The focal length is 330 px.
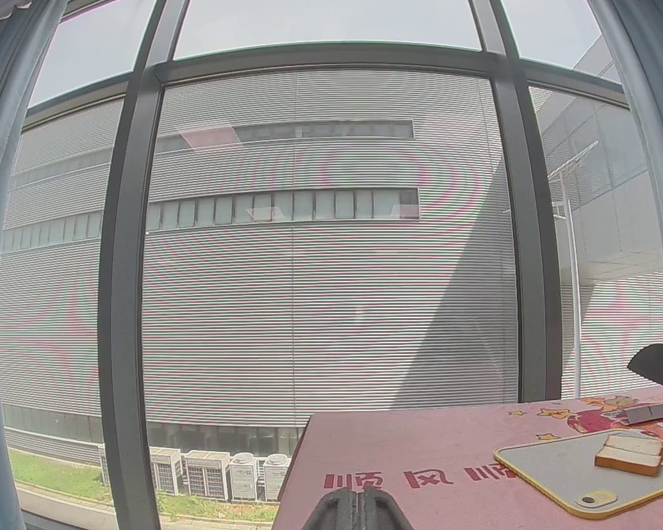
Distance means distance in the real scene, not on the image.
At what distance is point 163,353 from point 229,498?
1.958 feet

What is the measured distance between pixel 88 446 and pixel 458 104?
6.631 feet

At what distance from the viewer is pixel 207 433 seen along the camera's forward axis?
1066mm

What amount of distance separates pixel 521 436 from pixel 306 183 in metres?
1.029

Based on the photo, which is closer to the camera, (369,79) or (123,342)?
(123,342)

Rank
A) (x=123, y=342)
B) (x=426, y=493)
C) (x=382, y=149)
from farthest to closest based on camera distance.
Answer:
(x=382, y=149) → (x=123, y=342) → (x=426, y=493)

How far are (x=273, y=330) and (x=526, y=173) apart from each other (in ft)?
3.404

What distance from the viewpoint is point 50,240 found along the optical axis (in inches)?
47.01

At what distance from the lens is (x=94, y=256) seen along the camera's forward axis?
115.9 centimetres

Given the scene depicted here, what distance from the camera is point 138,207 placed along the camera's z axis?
1.174m

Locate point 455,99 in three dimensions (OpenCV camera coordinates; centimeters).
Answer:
(48.5, -68.2, 125.8)

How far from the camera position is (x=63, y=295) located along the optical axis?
3.767ft

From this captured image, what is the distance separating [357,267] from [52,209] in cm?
132.4

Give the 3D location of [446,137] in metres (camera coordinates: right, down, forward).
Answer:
(0.430, -0.499, 1.225)

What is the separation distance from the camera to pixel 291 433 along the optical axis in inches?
41.51

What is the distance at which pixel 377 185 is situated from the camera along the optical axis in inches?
46.98

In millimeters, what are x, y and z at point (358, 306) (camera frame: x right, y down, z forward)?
(91, 141, 1121)

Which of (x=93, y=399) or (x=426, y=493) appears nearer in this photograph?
(x=426, y=493)

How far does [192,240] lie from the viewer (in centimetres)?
118.9

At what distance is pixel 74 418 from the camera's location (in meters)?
1.059

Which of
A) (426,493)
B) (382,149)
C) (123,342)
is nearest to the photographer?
(426,493)

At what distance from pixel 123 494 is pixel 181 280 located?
2.606ft
